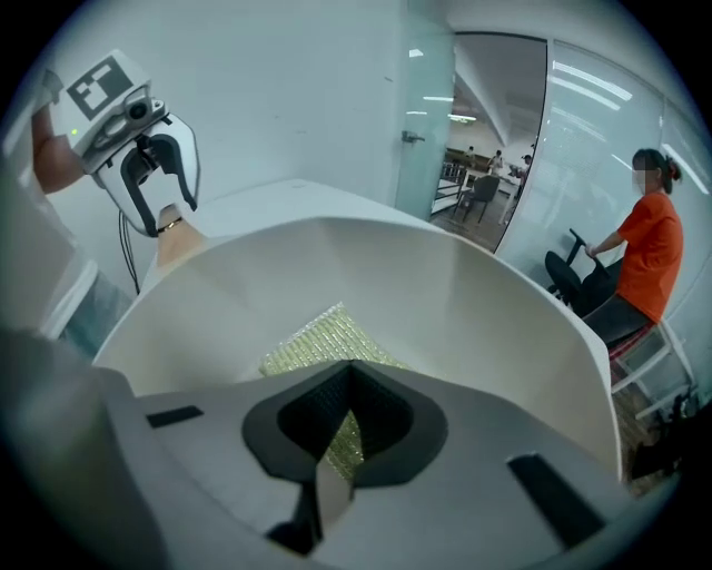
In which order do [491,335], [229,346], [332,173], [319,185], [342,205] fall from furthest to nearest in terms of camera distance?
1. [332,173]
2. [319,185]
3. [342,205]
4. [229,346]
5. [491,335]

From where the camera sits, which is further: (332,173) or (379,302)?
(332,173)

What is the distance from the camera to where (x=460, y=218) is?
7.963ft

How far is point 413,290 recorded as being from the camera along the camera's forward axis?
0.470ft

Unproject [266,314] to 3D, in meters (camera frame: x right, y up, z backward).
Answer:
(-0.085, -0.035, -0.150)

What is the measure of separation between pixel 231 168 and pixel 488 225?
11.163 feet

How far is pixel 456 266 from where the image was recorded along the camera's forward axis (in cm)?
12.3

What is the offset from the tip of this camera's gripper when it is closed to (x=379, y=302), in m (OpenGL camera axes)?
(0.031, 0.031, -0.051)

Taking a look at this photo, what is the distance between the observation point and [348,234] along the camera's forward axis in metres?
0.147

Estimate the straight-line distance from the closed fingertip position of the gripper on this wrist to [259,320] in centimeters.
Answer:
9.4

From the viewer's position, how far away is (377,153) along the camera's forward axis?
3.314ft

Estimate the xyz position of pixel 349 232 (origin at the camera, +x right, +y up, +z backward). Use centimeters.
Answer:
(-0.4, 4.2, -14.6)

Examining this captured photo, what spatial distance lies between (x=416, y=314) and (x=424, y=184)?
5.691 feet

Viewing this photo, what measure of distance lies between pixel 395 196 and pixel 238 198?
114.5 centimetres

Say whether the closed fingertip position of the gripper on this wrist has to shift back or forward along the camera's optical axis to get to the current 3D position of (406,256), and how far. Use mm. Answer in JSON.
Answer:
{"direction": "forward", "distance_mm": 33}

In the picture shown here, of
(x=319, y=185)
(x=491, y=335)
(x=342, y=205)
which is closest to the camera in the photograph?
(x=491, y=335)

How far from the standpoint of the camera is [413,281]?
14.2cm

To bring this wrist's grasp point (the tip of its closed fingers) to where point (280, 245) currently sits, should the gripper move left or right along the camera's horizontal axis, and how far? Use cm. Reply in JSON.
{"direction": "left", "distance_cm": 5.9}

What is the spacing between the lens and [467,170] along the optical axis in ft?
7.804

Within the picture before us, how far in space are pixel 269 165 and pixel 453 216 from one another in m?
2.796

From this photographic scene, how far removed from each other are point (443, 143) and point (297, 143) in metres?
1.470

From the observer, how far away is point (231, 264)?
0.418 ft

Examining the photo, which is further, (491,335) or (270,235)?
(270,235)

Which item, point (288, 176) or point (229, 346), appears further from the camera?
point (288, 176)

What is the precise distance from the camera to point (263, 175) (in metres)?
0.667

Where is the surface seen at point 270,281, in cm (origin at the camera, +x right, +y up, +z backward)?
(-7.8, -0.2, -14.7)
